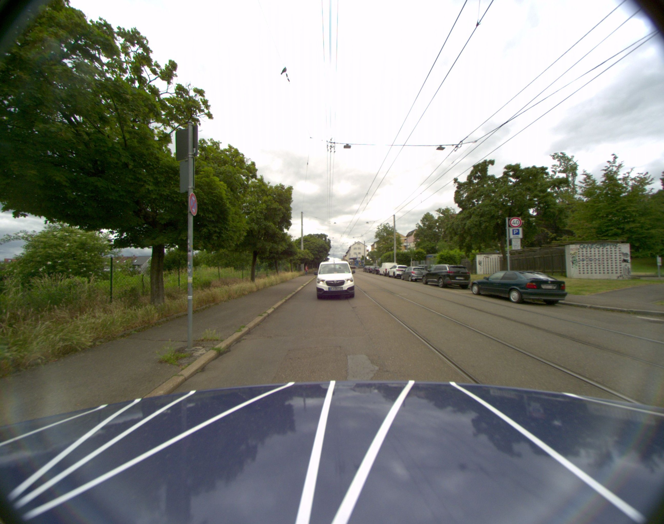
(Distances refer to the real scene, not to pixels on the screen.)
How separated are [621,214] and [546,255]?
919cm

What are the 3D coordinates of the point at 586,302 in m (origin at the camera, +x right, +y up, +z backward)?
(11.29, -1.68, -10.40)

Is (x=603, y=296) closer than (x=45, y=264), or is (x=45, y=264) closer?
(x=603, y=296)

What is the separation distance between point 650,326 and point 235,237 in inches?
513

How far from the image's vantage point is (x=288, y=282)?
2136cm

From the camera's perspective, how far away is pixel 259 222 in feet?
37.7

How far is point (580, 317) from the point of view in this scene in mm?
8599

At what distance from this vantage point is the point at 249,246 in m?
13.4

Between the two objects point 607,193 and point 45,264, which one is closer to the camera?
point 45,264

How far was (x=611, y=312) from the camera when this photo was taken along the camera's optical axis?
8587 millimetres

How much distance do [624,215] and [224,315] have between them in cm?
3289

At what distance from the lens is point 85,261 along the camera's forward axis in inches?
548

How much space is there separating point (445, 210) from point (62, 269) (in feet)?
267

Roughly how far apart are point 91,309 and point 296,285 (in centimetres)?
1347

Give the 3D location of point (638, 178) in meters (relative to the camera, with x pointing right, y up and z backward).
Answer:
(28.64, 8.09, -21.85)

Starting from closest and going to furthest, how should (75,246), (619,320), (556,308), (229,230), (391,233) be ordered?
(229,230)
(619,320)
(556,308)
(75,246)
(391,233)

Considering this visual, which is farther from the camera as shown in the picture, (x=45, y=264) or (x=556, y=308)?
(x=45, y=264)

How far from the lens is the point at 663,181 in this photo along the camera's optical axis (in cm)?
4743

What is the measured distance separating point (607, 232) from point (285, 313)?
102 feet

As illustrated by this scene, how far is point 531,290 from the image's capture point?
9.19m

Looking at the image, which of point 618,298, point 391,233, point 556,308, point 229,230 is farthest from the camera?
point 391,233

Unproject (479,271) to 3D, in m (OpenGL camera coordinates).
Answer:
(16.52, -0.82, -26.29)

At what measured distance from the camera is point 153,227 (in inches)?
254
